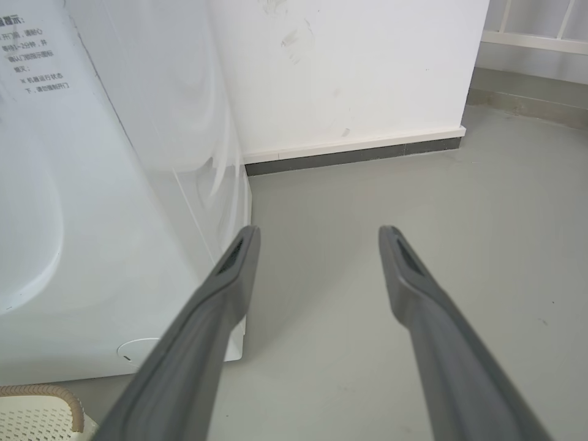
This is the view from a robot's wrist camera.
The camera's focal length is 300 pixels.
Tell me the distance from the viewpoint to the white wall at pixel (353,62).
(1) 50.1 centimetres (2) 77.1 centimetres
2
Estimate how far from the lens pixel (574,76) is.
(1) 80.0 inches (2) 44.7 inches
2
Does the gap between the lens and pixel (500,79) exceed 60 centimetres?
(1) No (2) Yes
2
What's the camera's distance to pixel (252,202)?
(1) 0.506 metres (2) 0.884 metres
2
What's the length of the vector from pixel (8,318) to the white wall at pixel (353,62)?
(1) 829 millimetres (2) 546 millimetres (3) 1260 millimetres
1
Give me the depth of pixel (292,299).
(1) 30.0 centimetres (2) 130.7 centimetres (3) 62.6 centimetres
3
